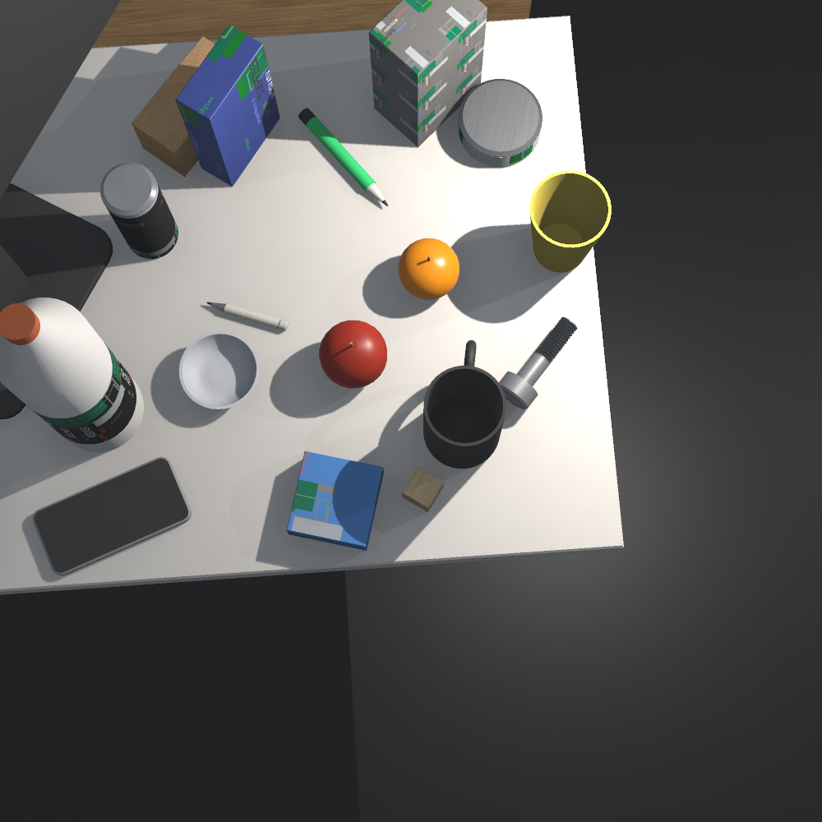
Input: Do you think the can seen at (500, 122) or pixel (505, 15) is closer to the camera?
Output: The can seen at (500, 122) is the nearer one.
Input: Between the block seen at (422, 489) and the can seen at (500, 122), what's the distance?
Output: 0.4 m or so.
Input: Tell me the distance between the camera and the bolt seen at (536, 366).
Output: It's about 1.5 m away.
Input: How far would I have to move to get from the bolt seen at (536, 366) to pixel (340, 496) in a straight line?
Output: Approximately 0.2 m.
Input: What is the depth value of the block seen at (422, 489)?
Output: Its depth is about 1.4 m.
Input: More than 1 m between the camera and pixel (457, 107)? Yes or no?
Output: Yes
